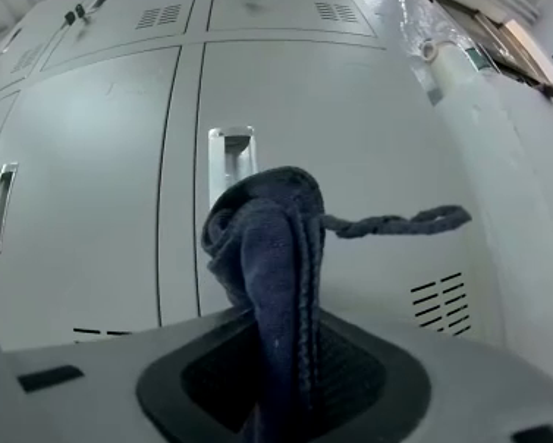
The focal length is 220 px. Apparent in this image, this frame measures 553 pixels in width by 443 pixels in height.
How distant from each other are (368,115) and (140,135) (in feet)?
0.800

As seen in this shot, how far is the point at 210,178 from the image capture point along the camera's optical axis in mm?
185

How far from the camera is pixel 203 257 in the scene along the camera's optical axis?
17.0 cm

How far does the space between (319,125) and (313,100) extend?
3.5cm

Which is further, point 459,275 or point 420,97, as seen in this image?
point 420,97

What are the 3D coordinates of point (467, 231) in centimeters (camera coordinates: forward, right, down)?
(19.3, 20.5, 1.6)

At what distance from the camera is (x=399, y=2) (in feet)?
1.365

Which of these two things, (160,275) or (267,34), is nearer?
(160,275)

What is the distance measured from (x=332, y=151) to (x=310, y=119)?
0.139 feet

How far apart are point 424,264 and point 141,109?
32.4 centimetres

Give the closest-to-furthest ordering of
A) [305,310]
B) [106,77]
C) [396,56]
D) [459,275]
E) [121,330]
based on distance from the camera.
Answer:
[305,310] → [121,330] → [459,275] → [106,77] → [396,56]

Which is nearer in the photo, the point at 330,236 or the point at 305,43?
the point at 330,236

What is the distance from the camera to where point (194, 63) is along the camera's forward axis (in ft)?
0.710

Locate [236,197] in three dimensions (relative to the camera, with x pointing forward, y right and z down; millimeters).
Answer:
(122, -22, -13)

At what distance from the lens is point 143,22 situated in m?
0.235

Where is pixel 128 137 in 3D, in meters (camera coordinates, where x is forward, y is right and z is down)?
(0.189, -0.150, -0.081)

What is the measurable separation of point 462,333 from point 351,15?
1.578 feet

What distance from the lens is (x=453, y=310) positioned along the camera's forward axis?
0.173 metres

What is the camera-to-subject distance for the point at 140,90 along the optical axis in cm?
20.3

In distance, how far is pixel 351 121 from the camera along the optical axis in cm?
21.2

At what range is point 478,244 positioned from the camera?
19.0cm

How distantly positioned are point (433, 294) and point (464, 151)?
18.7 centimetres

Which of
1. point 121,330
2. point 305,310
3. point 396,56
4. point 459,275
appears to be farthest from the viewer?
point 396,56
